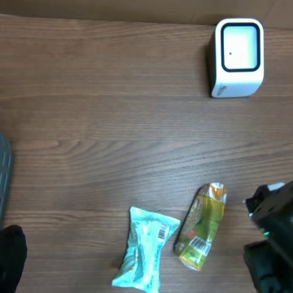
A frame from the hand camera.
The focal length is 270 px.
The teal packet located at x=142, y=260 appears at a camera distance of 414 mm.
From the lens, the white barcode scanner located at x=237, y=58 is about 460 mm away.
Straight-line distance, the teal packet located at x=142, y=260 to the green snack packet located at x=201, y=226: 108 mm.
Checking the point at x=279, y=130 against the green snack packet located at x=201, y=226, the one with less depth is the green snack packet located at x=201, y=226.
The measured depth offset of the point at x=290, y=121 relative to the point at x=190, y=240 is 103 mm.
